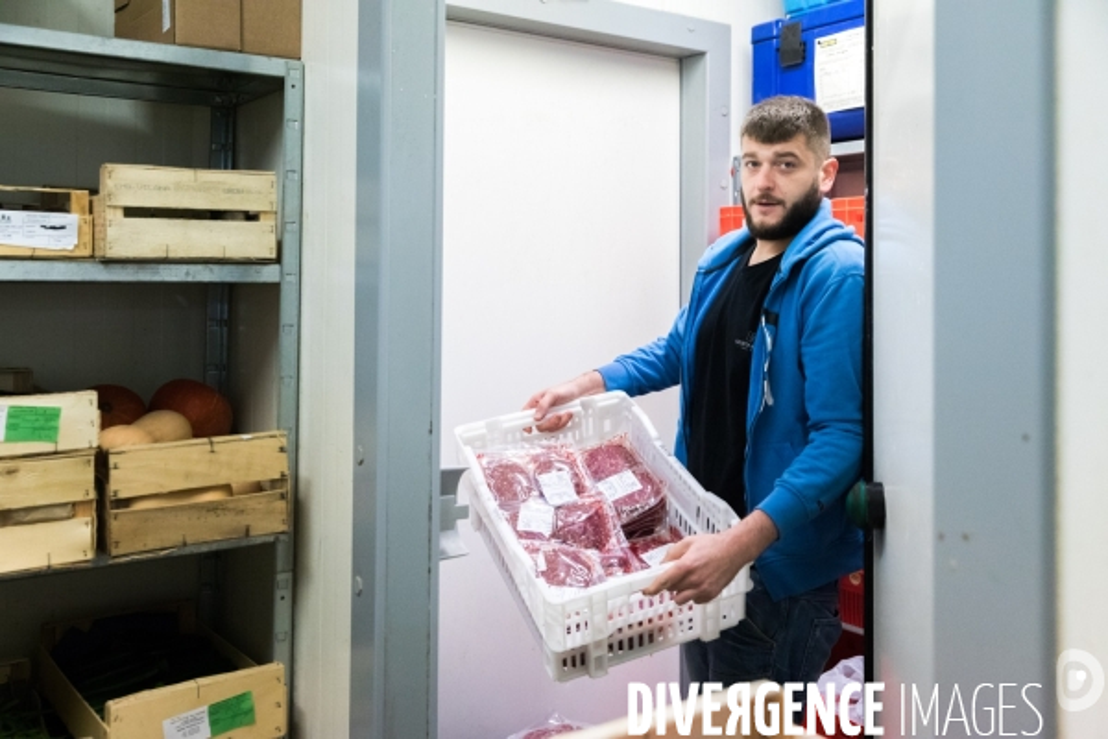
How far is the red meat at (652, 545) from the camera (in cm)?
213.9
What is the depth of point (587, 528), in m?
2.014
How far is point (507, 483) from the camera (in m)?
2.041
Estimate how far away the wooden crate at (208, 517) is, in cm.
204.5
